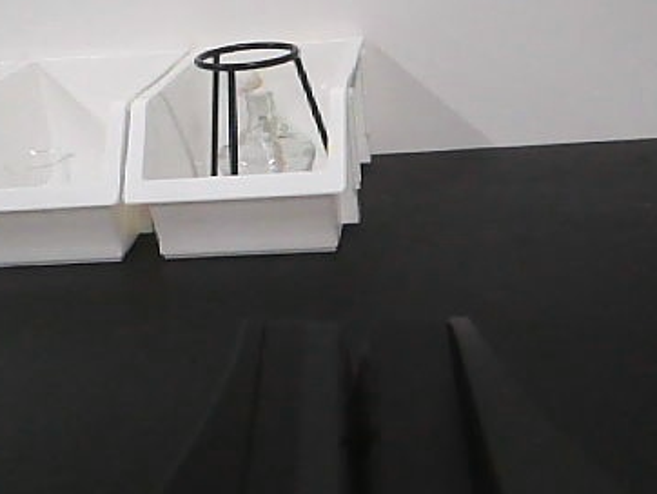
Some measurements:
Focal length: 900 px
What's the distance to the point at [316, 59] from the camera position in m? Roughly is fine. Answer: 0.79
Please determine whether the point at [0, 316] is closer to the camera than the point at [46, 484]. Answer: no
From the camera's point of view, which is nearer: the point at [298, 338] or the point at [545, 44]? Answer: point at [298, 338]
